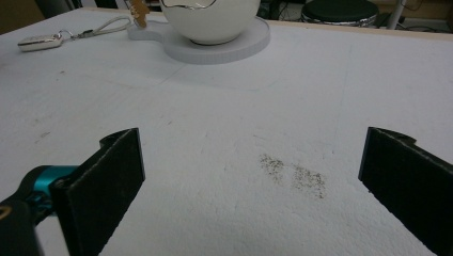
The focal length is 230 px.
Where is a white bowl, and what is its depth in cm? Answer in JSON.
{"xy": [209, 20], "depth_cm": 28.0}
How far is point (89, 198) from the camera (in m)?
0.06
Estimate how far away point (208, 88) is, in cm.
26.9
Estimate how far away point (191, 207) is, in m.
0.16
